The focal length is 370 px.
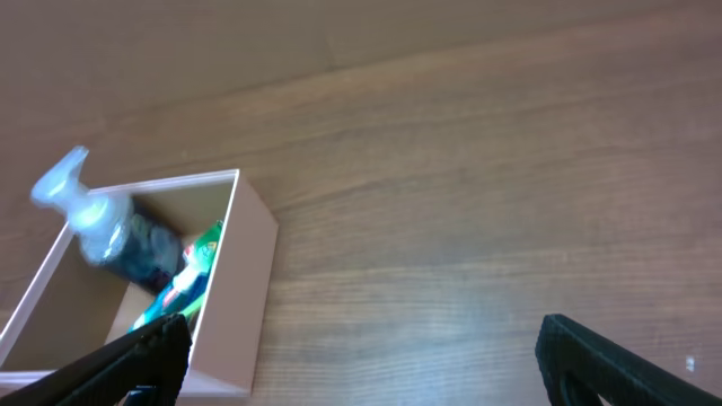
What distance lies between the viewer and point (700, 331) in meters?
0.290

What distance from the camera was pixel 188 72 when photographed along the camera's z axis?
60.9 cm

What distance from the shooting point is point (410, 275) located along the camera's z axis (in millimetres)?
370

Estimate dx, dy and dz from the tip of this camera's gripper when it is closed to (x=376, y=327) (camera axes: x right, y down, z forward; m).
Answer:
(0.018, 0.084, 0.251)

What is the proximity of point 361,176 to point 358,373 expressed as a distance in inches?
9.07

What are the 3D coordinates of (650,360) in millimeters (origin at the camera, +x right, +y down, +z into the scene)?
(230, 125, 285)

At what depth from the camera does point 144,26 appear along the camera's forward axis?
54.1cm

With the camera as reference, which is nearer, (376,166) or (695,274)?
(695,274)

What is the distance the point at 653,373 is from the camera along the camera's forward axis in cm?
6.3

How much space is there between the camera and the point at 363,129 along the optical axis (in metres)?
0.512

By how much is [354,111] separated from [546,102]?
0.257 meters

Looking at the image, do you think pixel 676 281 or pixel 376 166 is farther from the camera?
pixel 376 166

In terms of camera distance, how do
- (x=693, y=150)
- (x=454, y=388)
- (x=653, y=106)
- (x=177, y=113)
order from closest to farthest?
(x=454, y=388) → (x=693, y=150) → (x=653, y=106) → (x=177, y=113)

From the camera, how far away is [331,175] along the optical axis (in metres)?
0.473

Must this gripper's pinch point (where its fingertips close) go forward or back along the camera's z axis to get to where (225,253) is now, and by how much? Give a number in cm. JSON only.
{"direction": "forward", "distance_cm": 22.1}

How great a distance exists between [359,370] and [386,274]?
9.5cm

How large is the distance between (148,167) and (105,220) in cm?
25.2

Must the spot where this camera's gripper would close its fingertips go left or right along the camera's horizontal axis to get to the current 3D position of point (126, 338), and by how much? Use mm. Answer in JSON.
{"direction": "left", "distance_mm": 48}

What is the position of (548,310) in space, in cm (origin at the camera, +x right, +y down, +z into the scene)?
(16.9, 9.7, 32.2)

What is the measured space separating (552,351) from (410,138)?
1.357 ft

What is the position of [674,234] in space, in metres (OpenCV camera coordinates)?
(0.295, 0.030, 0.337)

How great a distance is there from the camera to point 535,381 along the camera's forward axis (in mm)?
293

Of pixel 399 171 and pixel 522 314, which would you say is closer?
pixel 522 314

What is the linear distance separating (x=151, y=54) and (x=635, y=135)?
2.244ft

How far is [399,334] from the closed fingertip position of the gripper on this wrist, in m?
0.261

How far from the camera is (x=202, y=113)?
2.034 ft

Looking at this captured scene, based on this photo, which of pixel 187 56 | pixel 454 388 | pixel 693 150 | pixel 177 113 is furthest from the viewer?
pixel 177 113
